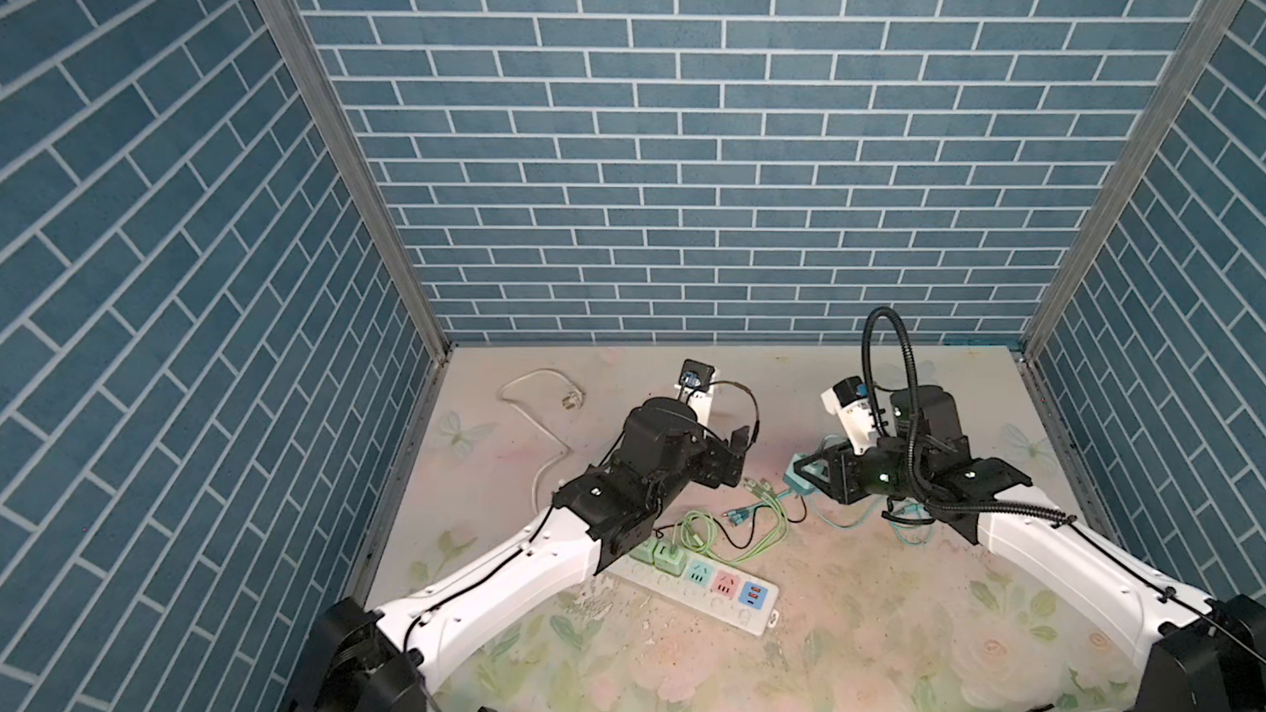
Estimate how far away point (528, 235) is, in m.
1.08
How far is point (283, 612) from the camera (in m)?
0.82
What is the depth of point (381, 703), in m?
0.40
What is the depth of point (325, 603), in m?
0.91
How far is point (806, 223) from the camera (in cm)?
106.5
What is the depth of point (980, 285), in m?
1.17
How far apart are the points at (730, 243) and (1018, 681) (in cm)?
80.5
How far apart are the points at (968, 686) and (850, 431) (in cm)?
39.7
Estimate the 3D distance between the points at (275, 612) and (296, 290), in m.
0.43
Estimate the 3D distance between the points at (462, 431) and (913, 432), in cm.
80.0
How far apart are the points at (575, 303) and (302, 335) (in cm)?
46.7
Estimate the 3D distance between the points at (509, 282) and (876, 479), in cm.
78.4
